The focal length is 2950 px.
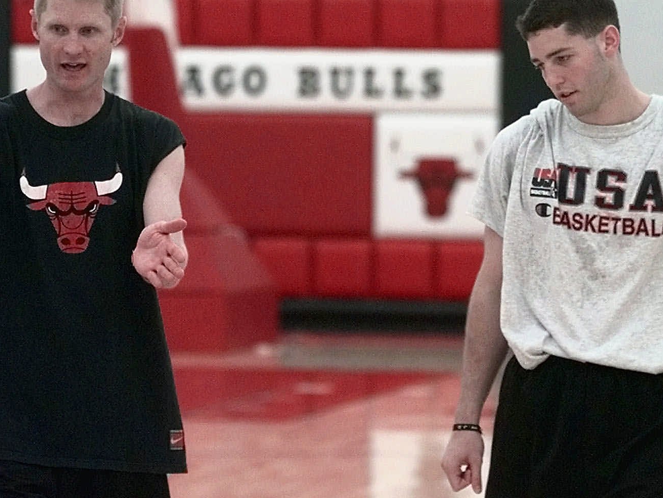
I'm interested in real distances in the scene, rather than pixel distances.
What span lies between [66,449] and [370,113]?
2003cm

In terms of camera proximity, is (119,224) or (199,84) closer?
(119,224)

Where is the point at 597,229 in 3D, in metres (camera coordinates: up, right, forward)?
(0.03, 0.46, 5.12)

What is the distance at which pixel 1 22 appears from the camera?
25.3m

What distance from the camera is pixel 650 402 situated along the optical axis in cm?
510

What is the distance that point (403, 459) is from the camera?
43.0ft

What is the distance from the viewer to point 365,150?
2482 cm

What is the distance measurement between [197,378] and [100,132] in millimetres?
13359

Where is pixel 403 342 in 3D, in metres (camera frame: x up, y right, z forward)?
(-0.76, 0.59, 23.86)

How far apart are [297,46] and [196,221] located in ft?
13.0

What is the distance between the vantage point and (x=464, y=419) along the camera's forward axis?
5417 mm

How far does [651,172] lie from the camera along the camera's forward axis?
16.6 ft

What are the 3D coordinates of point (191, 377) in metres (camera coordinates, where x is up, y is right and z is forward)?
(-0.80, -0.87, 18.42)

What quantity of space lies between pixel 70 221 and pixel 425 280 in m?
19.7

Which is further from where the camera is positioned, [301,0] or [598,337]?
[301,0]

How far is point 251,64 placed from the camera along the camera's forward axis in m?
24.9

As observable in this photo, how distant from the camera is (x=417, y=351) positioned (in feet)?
74.0

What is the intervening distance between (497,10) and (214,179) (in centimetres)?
281

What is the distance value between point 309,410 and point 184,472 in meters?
10.9

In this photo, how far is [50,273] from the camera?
4942 mm

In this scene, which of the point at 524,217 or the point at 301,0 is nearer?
the point at 524,217
